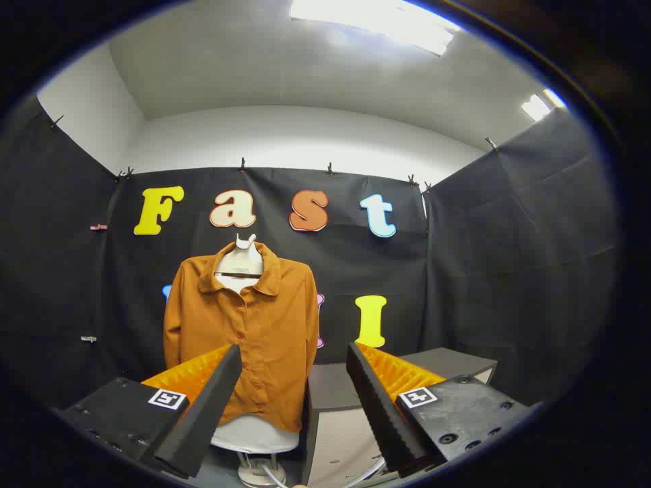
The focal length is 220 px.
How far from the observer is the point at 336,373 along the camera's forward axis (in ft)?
1.785

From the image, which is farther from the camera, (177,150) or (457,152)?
(457,152)

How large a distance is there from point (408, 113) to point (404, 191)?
5.216 feet

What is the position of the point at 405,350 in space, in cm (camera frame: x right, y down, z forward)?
(45.2, 63.9, 101.3)

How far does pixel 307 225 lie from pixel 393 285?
56.6 cm

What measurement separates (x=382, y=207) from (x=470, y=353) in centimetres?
100.7

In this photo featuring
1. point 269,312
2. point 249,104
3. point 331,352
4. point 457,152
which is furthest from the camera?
point 457,152

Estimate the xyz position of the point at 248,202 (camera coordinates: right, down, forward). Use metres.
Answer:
(-0.383, -0.246, 1.058)

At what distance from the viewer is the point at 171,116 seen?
1.629m

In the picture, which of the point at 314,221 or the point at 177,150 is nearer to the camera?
the point at 314,221

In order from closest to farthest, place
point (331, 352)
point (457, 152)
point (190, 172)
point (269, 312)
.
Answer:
point (269, 312) < point (331, 352) < point (190, 172) < point (457, 152)

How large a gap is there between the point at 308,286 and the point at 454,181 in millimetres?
1171

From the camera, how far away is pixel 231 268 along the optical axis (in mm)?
580

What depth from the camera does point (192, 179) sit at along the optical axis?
102.9 centimetres

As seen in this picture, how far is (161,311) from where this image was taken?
2.485 ft

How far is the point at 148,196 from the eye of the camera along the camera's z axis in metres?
0.918

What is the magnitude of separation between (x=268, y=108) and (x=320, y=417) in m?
2.623

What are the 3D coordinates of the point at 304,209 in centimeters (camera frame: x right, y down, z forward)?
(-10.6, -20.0, 111.3)

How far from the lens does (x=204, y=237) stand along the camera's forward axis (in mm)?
935

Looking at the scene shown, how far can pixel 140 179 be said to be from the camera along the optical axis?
93.0 centimetres

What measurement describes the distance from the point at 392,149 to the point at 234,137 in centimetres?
150.0

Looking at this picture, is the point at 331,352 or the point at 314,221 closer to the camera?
the point at 331,352

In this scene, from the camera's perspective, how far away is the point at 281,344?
50.3 centimetres
